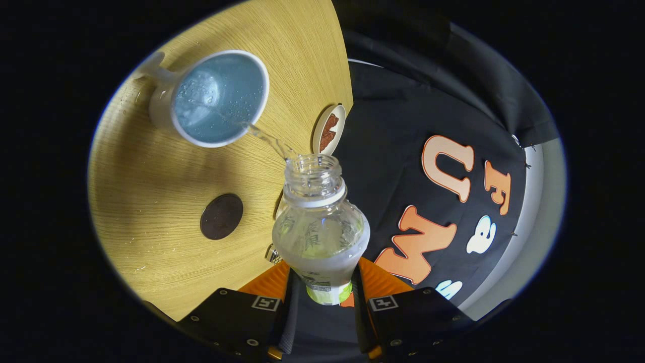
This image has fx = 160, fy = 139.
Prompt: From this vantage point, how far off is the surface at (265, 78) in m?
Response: 0.093 m

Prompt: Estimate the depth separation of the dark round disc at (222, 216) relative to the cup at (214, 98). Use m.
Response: 0.131 m

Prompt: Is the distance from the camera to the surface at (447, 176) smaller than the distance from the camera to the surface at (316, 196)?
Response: no

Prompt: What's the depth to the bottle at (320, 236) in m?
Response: 0.084 m

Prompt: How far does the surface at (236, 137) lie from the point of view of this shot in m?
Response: 0.105 m

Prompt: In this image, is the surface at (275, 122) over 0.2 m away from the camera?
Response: yes

